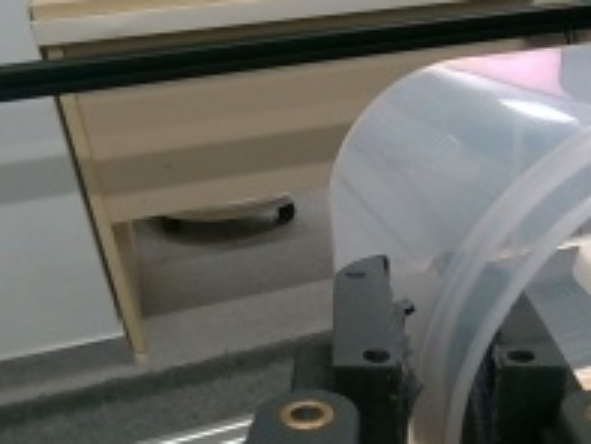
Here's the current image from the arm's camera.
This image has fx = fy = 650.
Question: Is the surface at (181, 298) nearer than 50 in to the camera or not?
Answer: No

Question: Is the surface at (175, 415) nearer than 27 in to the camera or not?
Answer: No

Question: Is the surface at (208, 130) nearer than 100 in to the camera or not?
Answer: Yes

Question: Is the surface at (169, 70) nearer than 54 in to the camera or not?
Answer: Yes

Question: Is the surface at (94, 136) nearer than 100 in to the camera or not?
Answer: Yes

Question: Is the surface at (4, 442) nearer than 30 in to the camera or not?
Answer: No

